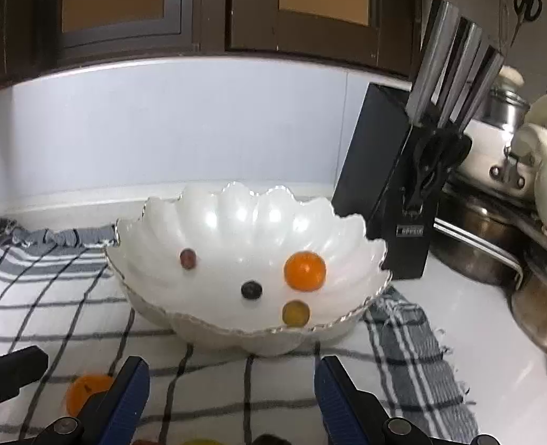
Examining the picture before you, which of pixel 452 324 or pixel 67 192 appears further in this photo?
pixel 67 192

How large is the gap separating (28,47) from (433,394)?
0.680 meters

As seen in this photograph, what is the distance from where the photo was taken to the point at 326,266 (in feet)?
1.230

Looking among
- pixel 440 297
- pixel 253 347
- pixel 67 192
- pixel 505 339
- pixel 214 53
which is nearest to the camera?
pixel 253 347

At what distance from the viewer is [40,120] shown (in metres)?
0.376

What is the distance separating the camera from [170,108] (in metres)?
0.427

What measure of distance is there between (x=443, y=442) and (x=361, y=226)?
319mm

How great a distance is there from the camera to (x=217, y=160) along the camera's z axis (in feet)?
1.566

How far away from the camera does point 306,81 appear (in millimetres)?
454

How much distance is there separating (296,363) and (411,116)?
261mm

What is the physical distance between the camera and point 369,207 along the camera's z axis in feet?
1.252

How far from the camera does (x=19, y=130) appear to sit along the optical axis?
0.371 meters

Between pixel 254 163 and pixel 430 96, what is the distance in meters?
0.283

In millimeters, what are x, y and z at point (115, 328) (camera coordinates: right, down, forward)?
(-151, 98, 275)

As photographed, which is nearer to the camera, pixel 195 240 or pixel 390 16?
pixel 195 240

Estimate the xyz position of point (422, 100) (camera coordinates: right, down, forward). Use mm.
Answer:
(148, -124, 285)

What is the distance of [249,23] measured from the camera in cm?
45.3

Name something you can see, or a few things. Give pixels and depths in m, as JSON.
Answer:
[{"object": "black knife block", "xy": [391, 205], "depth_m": 0.361}, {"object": "white scalloped bowl", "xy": [227, 213], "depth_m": 0.435}]
